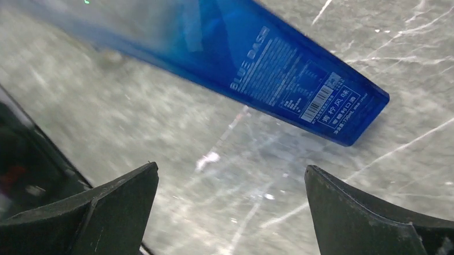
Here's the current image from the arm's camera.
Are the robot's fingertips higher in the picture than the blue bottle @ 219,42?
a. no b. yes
a. no
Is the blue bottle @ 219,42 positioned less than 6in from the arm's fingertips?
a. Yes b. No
a. Yes
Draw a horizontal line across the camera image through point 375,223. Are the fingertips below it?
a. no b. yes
a. no
